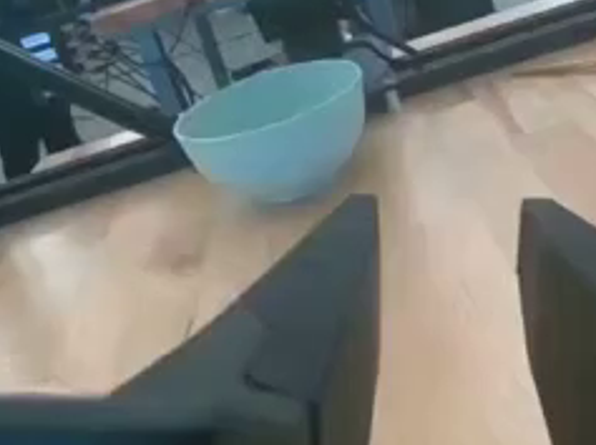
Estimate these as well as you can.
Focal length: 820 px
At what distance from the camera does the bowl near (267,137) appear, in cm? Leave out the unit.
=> 57.0
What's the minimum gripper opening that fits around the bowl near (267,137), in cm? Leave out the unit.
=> 12.9
